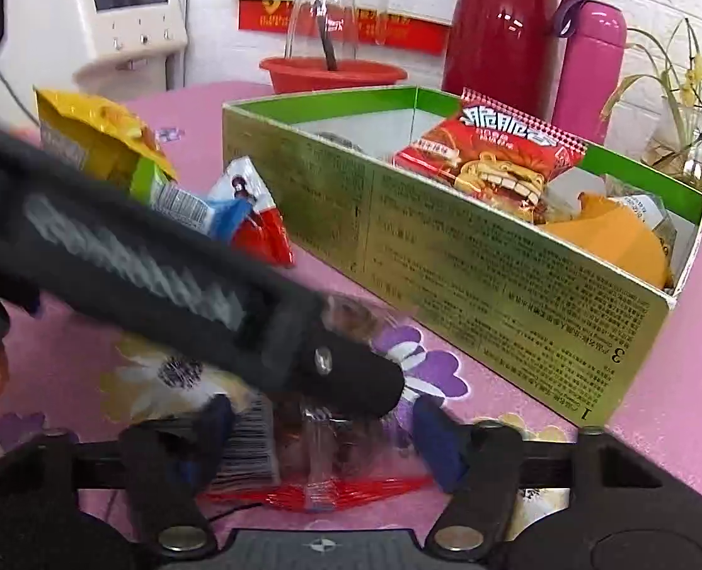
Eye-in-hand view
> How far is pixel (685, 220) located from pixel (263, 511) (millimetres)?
332 millimetres
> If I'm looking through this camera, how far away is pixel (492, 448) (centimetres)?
8.6 centimetres
